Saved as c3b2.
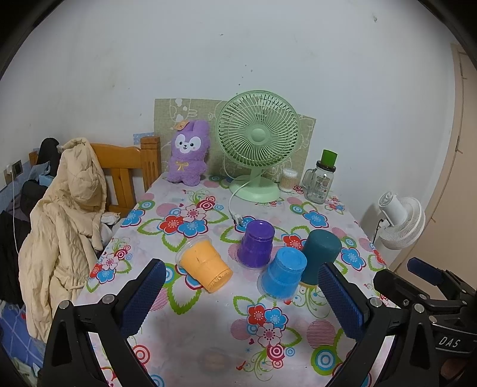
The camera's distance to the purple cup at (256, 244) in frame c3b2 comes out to 315 millimeters.
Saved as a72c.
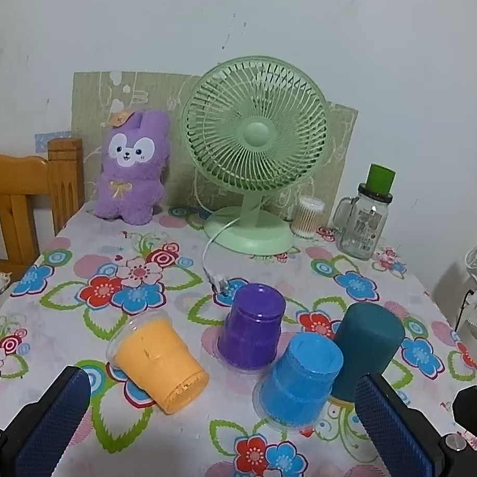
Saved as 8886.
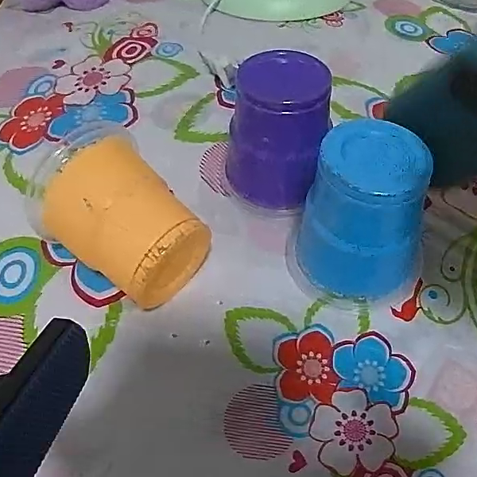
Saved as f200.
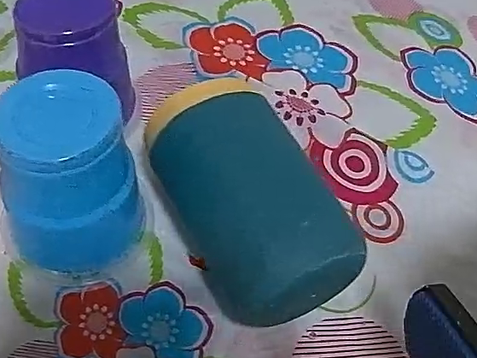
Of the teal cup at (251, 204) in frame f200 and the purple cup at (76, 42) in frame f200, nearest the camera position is the teal cup.
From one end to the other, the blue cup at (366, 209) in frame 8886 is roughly 91 millimeters.
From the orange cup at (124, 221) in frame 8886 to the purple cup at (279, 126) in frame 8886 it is 93 millimeters.
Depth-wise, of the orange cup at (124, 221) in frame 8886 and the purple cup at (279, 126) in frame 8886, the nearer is the orange cup.
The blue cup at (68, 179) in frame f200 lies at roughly 193 millimeters from the camera.
